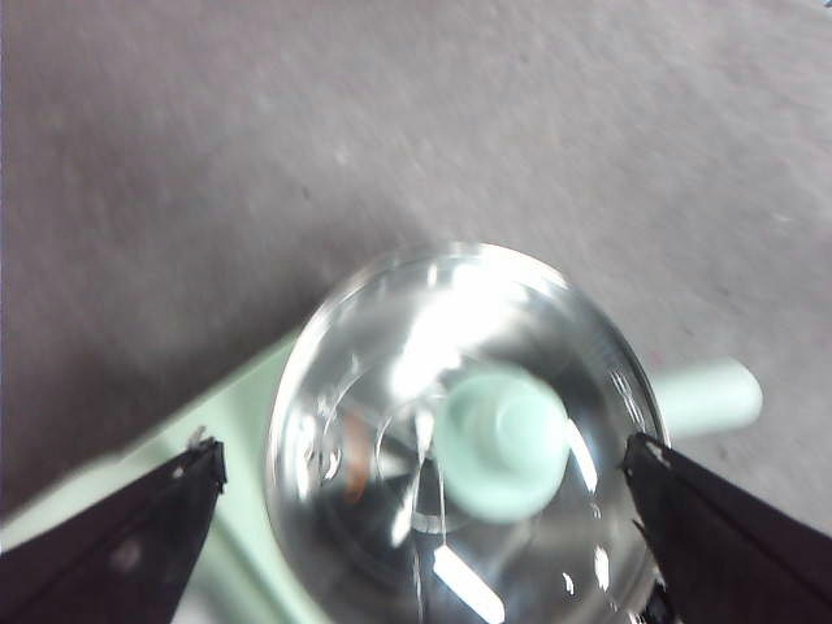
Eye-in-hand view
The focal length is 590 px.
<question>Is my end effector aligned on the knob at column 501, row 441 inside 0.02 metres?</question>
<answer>No.</answer>
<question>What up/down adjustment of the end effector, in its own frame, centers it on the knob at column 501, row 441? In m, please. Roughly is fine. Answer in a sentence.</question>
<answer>For the arm to point straight at the knob at column 501, row 441, its up/down shift in the gripper's frame is 0.03 metres down.</answer>
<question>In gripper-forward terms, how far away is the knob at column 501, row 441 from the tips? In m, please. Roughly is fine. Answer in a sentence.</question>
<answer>The knob at column 501, row 441 lies ahead of the gripper tips, along the gripper axis, by 0.05 metres.</answer>
